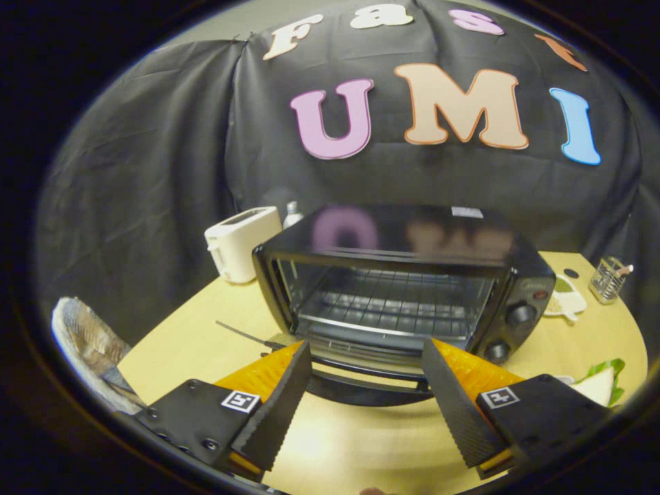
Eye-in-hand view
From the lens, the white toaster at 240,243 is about 51.1 cm away.
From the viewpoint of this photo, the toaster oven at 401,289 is 37.7 cm away.
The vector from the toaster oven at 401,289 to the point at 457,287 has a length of 10.2 cm.
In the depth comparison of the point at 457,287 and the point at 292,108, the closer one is the point at 457,287.
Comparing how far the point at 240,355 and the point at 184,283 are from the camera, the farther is the point at 184,283.
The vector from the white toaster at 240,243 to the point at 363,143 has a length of 46.5 cm.
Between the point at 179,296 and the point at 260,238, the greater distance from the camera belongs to the point at 179,296.
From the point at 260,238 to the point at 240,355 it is 32.8 cm.
